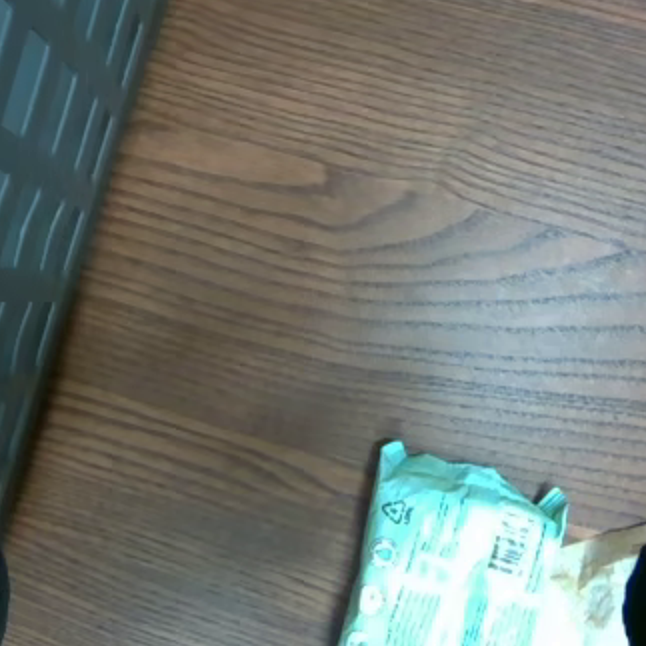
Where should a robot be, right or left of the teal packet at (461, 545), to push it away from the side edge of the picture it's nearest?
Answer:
Right.
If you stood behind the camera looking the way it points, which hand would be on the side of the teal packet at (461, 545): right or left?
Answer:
Right.
